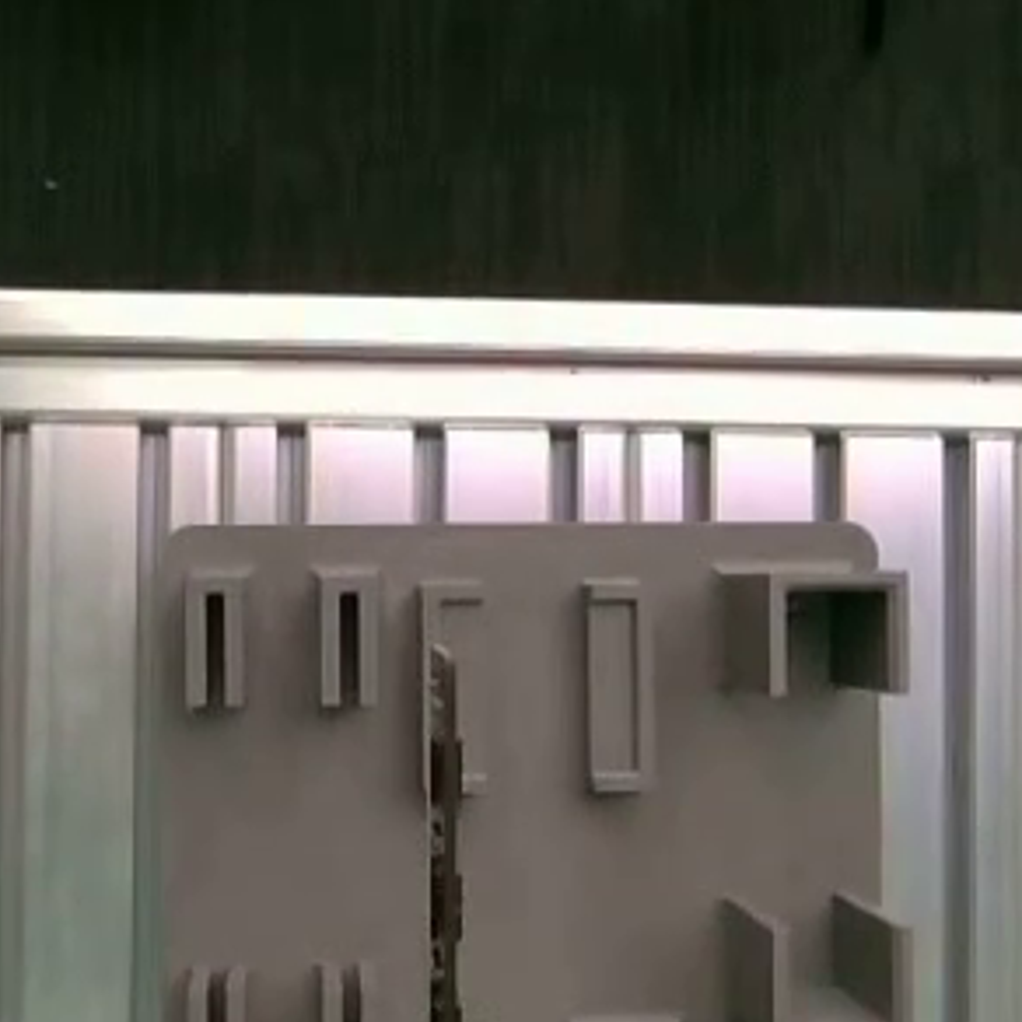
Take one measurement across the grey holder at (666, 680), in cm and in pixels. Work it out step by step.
Actual size ≈ 20.4 cm
Opposite edges: (166, 897), (876, 897)
Size in pixels = 876 − 166 = 710 px
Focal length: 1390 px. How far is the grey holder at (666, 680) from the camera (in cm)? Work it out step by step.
Depth = focal length × actual size ÷ size in pixels = 1390 × 20.4 ÷ 710 = 39.9 cm
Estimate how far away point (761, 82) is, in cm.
123.4
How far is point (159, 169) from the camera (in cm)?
119.5
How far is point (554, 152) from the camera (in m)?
1.22
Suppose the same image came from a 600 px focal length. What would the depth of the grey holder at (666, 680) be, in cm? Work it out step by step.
Depth = focal length × actual size ÷ size in pixels = 600 × 20.4 ÷ 710 = 17.2 cm
